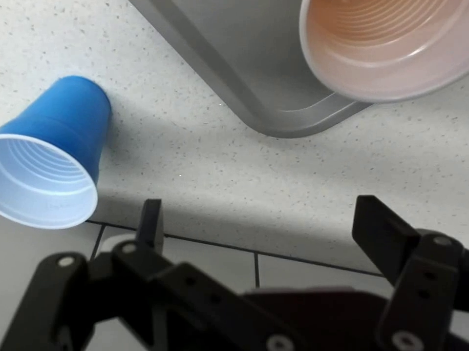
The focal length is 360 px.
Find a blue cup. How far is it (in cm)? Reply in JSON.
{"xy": [32, 164], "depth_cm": 30.6}
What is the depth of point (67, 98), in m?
0.29
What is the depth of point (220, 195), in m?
0.41
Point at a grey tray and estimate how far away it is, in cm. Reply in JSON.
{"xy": [232, 37], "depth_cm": 28.6}
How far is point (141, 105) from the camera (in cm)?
33.9
